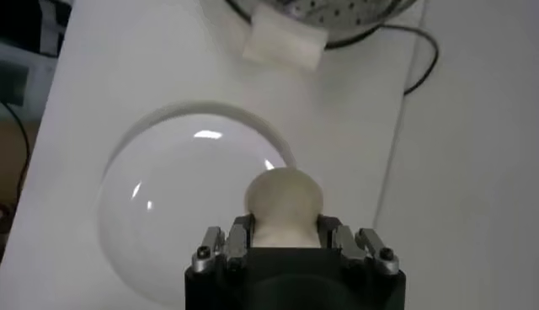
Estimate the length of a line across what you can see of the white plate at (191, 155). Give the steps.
Real size ~ 31.3 cm
Edge pixels: (115, 269), (240, 110)
Size in pixels = sqrt((240 - 115)**2 + (269 - 110)**2) = 202 px
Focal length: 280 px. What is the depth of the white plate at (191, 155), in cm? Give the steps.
Depth = focal length * real size / size in pixels = 280 * 31.3 / 202 = 43.4 cm
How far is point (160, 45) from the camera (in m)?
0.444
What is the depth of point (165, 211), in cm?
44.9
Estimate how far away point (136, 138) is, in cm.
41.7
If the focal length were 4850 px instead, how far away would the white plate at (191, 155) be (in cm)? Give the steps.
Depth = focal length * real size / size in pixels = 4850 * 31.3 / 202 = 751.5 cm
